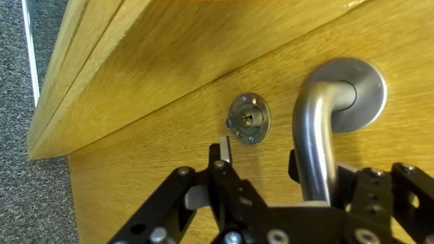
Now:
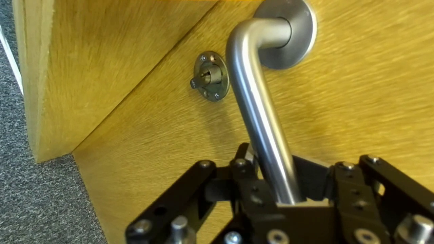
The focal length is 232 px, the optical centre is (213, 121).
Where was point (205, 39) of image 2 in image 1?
[251, 81]
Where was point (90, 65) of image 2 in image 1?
[128, 86]
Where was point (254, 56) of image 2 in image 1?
[326, 120]
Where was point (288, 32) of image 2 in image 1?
[353, 97]
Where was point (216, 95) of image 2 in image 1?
[250, 138]
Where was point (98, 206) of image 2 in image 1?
[80, 217]
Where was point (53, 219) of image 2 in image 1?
[30, 223]
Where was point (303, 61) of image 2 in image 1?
[363, 128]
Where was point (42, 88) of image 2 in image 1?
[71, 97]
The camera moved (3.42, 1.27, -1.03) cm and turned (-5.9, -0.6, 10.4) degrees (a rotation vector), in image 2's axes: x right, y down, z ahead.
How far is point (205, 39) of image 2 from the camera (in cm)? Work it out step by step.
In image 1: (251, 81)
Lens distortion: small
Corrected for the turn = (251, 81) rotated by (5.9, 0.6, -10.4) degrees = (244, 49)
Parallax in x = 244 - 205 = 39 px
Pixels from centre = 244 - 213 = 31 px
Depth = (focal length * move right - pixels from centre * move ahead) / parallax = (232 * 3.42 - 31 * (-1.03)) / 39 = (793.44 - (-31.93)) / 39 = 825.37 / 39 = 21.2 cm
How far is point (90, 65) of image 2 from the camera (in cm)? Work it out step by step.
In image 1: (128, 86)
Lens distortion: small
Corrected for the turn = (128, 86) rotated by (5.9, 0.6, -10.4) degrees = (122, 78)
Parallax in x = 122 - 90 = 32 px
Pixels from centre = 122 - 213 = -91 px
Depth = (focal length * move right - pixels from centre * move ahead) / parallax = (232 * 3.42 - (-91) * (-1.03)) / 32 = (793.44 - 93.73) / 32 = 699.71 / 32 = 21.9 cm
